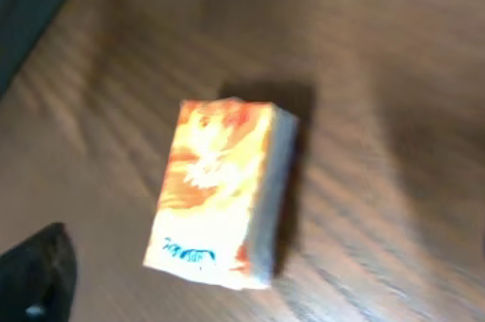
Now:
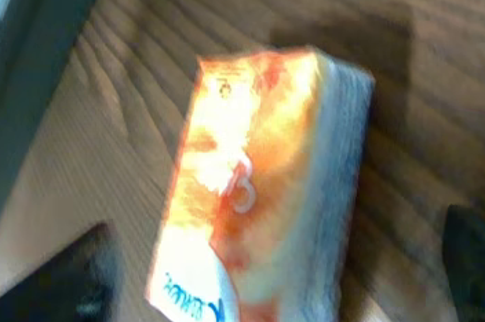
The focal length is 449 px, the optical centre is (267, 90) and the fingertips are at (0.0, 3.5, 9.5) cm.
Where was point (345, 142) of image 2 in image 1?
[282, 157]
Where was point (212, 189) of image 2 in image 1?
[198, 184]
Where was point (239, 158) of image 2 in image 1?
[216, 166]
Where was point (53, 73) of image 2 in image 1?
out of view
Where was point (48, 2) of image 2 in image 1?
[5, 33]
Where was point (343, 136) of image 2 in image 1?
[282, 154]
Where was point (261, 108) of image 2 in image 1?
[233, 134]
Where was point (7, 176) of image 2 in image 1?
out of view
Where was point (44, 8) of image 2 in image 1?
[0, 39]
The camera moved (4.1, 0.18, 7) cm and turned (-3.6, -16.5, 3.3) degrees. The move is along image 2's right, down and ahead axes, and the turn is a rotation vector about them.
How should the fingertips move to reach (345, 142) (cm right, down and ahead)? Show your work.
In image 1: (282, 157)
Lens distortion: small
Corrected for the turn = (282, 157) rotated by (3.6, 16.5, -3.3) degrees = (419, 126)
Shift in x = 419 - 345 = 74 px
Pixels from centre = 419 - 267 = 152 px
Depth = (focal length × move right - pixels from centre × move ahead) / shift = (449 × 4.1 - 152 × 7) / 74 = (1840.9 - 1064) / 74 = 776.9 / 74 = 10.5 cm
Right of the camera = (x - centre x) × depth / focal length = (345 - 267) × 10.5 / 449 = 1.8 cm
Down from the camera = (y - centre y) × depth / focal length = (142 - 90) × 10.5 / 449 = 1.2 cm
Offset = (right, down, depth) - fingertips = (1.8, 1.2, 10.5) - (0.0, 3.5, 9.5) = (1.8, -2.3, 1.0) cm
Would closing now pinch that exact spot? no
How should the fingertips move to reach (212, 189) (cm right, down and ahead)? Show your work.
In image 1: (198, 184)
Lens distortion: small
Corrected for the turn = (198, 184) rotated by (3.6, 16.5, -3.3) degrees = (333, 155)
Shift in x = 333 - 212 = 121 px
Pixels from centre = 333 - 267 = 66 px
Depth = (focal length × move right - pixels from centre × move ahead) / shift = (449 × 4.1 - 66 × 7) / 121 = (1840.9 - 462) / 121 = 1378.9 / 121 = 11.4 cm
Right of the camera = (x - centre x) × depth / focal length = (212 - 267) × 11.4 / 449 = -1.4 cm
Down from the camera = (y - centre y) × depth / focal length = (189 - 90) × 11.4 / 449 = 2.5 cm
Offset = (right, down, depth) - fingertips = (-1.4, 2.5, 11.4) - (0.0, 3.5, 9.5) = (-1.4, -1.0, 1.9) cm
Would closing now pinch that exact spot? no
